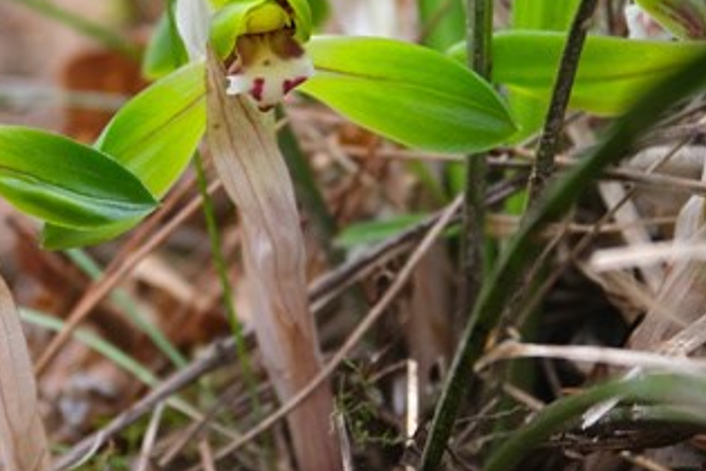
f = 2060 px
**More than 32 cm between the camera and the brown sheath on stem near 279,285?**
no

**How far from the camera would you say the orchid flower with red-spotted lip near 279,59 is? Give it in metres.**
0.24

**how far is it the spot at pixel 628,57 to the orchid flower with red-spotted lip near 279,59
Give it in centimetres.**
4

